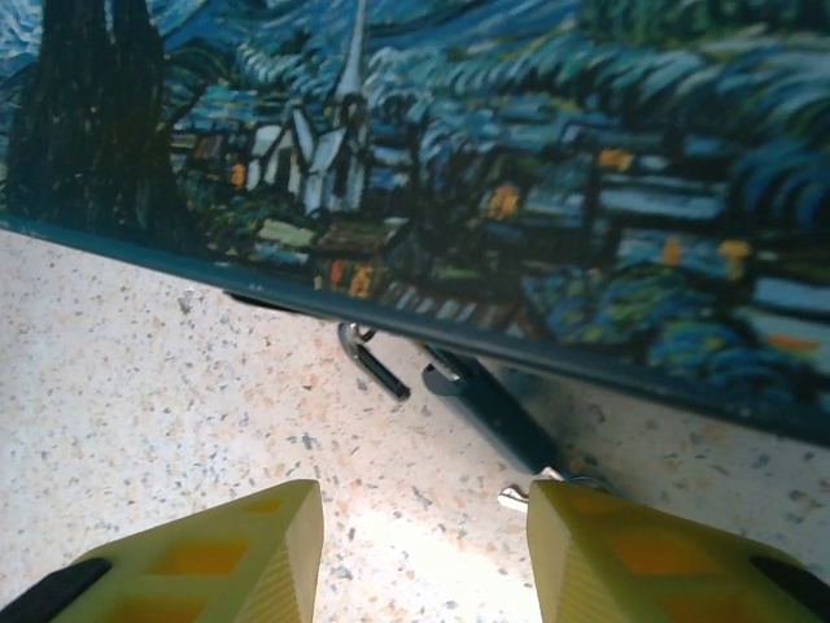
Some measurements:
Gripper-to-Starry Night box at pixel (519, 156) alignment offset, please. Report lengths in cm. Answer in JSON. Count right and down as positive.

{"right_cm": 0.8, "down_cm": -6.5}

